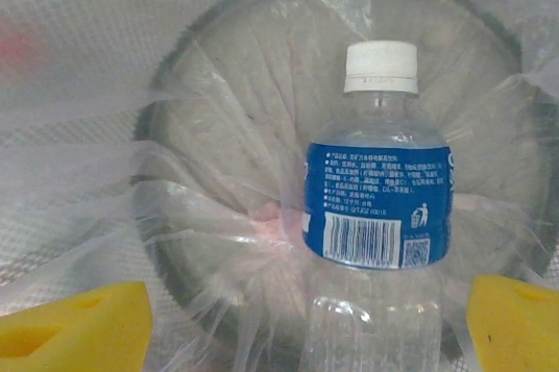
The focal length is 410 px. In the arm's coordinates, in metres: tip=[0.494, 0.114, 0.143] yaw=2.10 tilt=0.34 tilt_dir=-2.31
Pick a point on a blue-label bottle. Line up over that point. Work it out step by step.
Blue-label bottle: at (378, 206)
Where the gripper would land: (326, 211)
Offset right in the picture ≈ 0.020 m
Offset up in the picture ≈ 0.004 m
Picture right, in the arm's axes = (cos(yaw), sin(yaw)) = (cos(2.10), sin(2.10)) = (-0.505, 0.863)
Picture up, in the arm's axes = (-sin(yaw), cos(yaw)) = (-0.863, -0.505)
Move = offset right * picture right + offset up * picture up = 0.020 * (-0.505, 0.863) + 0.004 * (-0.863, -0.505) = (-0.014, 0.015) m
New position = tip + move = (0.494, 0.114) + (-0.014, 0.015) = (0.480, 0.129) m
Length of the move = sqrt((-0.014)^2 + 0.015^2) = 0.021 m
Already lined up (within 0.02 m)? 0.021 >= 0.02, so no
